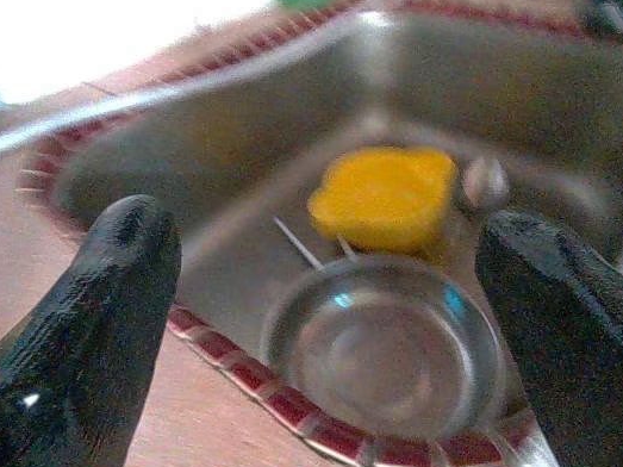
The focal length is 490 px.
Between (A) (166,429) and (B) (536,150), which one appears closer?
(A) (166,429)

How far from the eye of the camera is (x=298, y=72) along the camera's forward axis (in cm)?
44.4

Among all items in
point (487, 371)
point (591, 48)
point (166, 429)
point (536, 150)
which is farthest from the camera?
point (536, 150)

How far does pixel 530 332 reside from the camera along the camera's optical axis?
0.273 feet

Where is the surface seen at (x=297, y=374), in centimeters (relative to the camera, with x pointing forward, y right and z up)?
(33.3, -1.0, -9.6)

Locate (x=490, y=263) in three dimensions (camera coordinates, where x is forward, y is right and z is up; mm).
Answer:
(97, 36, -6)

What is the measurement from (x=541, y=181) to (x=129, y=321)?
47.1cm

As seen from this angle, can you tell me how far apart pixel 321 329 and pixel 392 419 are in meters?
0.078

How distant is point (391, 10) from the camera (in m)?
0.475

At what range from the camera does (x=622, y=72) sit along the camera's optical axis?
1.286ft

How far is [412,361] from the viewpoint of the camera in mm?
342

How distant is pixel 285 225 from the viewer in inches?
17.34

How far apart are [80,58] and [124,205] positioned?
0.346 m

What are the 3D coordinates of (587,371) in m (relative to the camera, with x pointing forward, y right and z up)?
(0.070, 0.039, -0.020)

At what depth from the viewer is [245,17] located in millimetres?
466

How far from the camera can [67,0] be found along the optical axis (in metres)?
0.352

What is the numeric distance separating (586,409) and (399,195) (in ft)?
1.104

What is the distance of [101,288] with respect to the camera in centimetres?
7.0

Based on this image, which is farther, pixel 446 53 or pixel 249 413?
pixel 446 53

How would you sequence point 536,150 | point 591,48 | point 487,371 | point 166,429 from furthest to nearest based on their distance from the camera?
point 536,150 > point 591,48 > point 487,371 > point 166,429

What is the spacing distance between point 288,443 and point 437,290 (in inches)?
9.70

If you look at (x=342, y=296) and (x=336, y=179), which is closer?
(x=342, y=296)

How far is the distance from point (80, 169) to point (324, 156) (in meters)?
0.256
